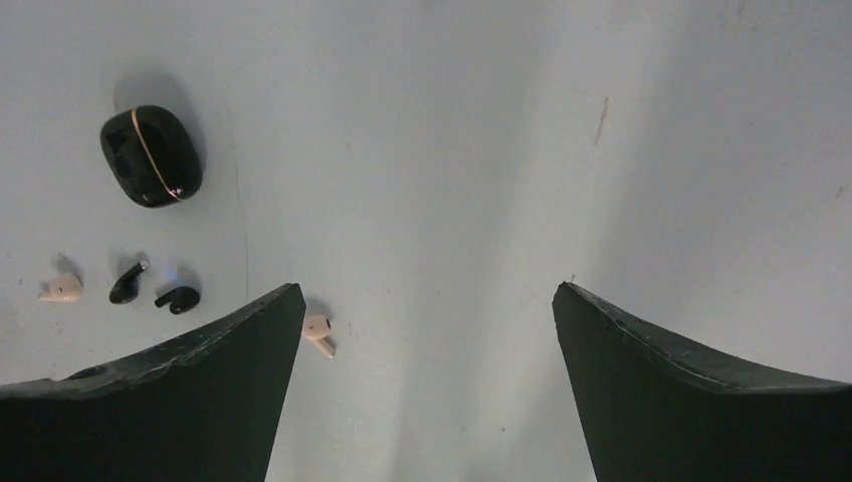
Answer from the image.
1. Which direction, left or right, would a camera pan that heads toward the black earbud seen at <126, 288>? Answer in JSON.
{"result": "left"}
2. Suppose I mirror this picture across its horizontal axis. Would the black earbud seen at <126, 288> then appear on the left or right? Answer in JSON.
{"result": "left"}
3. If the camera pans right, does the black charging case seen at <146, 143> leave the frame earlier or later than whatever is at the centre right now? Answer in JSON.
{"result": "earlier"}
